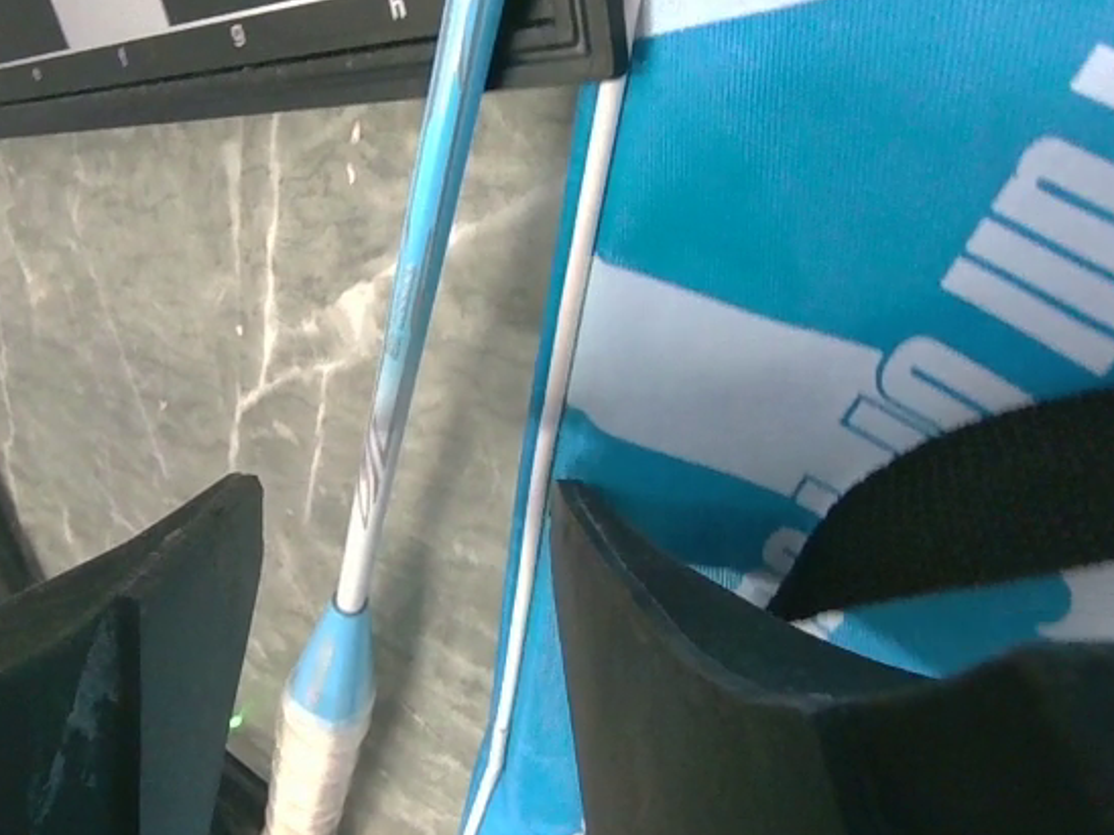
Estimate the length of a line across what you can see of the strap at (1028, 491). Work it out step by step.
Real size: about 1.9 cm
Edges: (1011, 410), (1045, 571)
Size in pixels = sqrt((1045 - 1011)^2 + (571 - 410)^2) = 165 px
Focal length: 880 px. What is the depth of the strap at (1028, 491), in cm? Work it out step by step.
Depth = focal length * real size / size in pixels = 880 * 1.9 / 165 = 10.1 cm
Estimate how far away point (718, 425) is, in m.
0.130
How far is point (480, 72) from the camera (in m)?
0.111
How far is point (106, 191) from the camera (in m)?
0.235
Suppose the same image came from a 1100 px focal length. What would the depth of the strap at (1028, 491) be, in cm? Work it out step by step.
Depth = focal length * real size / size in pixels = 1100 * 1.9 / 165 = 12.7 cm
